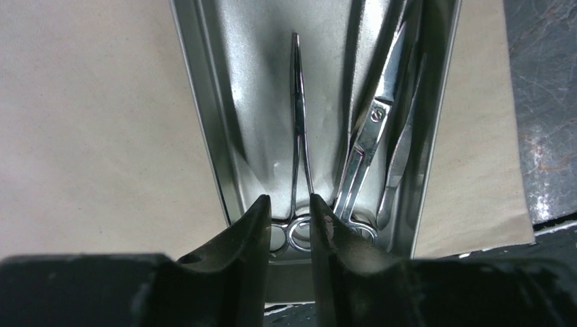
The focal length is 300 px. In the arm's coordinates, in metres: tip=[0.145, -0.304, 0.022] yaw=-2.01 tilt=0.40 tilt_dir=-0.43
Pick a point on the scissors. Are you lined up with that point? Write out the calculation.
Scissors: pixel (297, 221)
Going straight down, the gripper lands at: (289, 189)
Gap right in the image ≈ 0.005 m
Gap up in the image ≈ -0.022 m
Image right, in the arm's axes = (cos(yaw), sin(yaw)) = (cos(-2.01), sin(-2.01)) = (-0.425, -0.905)
Image up, in the arm's axes = (-sin(yaw), cos(yaw)) = (0.905, -0.425)
Move = gap right × image right + gap up × image up = 0.005 × (-0.425, -0.905) + (-0.022) × (0.905, -0.425) = (-0.022, 0.005) m
Goal = tip + move = (0.145, -0.304) + (-0.022, 0.005) = (0.123, -0.299) m
Length of the move = √((-0.022)² + 0.005²) = 0.023 m
Lined up (within 0.02 m)? 0.023 ≥ 0.02, so no
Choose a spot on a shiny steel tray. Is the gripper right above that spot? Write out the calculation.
Shiny steel tray: pixel (235, 32)
Going straight down, the gripper lands at: (289, 189)
Gap right in the image ≈ -0.020 m
Gap up in the image ≈ 0.079 m
Image right, in the arm's axes = (cos(yaw), sin(yaw)) = (cos(-2.01), sin(-2.01)) = (-0.425, -0.905)
Image up, in the arm's axes = (-sin(yaw), cos(yaw)) = (0.905, -0.425)
Move = gap right × image right + gap up × image up = -0.020 × (-0.425, -0.905) + 0.079 × (0.905, -0.425) = (0.080, -0.015) m
Goal = tip + move = (0.145, -0.304) + (0.080, -0.015) = (0.225, -0.319) m
Length of the move = √(0.080² + (-0.015)²) = 0.081 m
Lined up (within 0.02 m)? 0.081 ≥ 0.02, so no
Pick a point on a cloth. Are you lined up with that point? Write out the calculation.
Cloth: pixel (109, 190)
Going straight down, the gripper lands at: (289, 189)
Gap right in the image ≈ -0.097 m
Gap up in the image ≈ 0.001 m
Image right, in the arm's axes = (cos(yaw), sin(yaw)) = (cos(-2.01), sin(-2.01)) = (-0.425, -0.905)
Image up, in the arm's axes = (-sin(yaw), cos(yaw)) = (0.905, -0.425)
Move = gap right × image right + gap up × image up = -0.097 × (-0.425, -0.905) + 0.001 × (0.905, -0.425) = (0.042, 0.087) m
Goal = tip + move = (0.145, -0.304) + (0.042, 0.087) = (0.187, -0.217) m
Length of the move = √(0.042² + 0.087²) = 0.097 m
Lined up (within 0.02 m)? 0.097 ≥ 0.02, so no
